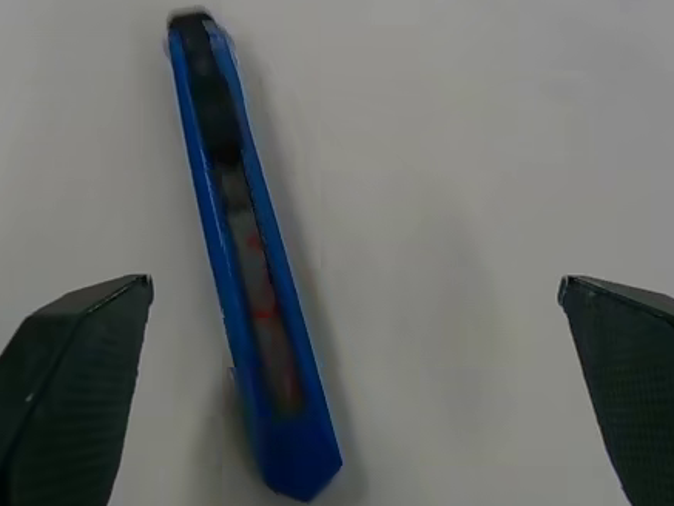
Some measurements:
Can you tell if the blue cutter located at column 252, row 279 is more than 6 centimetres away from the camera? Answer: Yes
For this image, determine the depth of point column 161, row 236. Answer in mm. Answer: 132 millimetres
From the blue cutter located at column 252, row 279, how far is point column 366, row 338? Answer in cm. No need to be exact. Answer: 3 centimetres
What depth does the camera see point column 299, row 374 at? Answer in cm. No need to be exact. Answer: 12 centimetres
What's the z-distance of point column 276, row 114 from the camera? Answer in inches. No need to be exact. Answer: 6 inches
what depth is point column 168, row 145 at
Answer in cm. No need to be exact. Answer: 15 centimetres
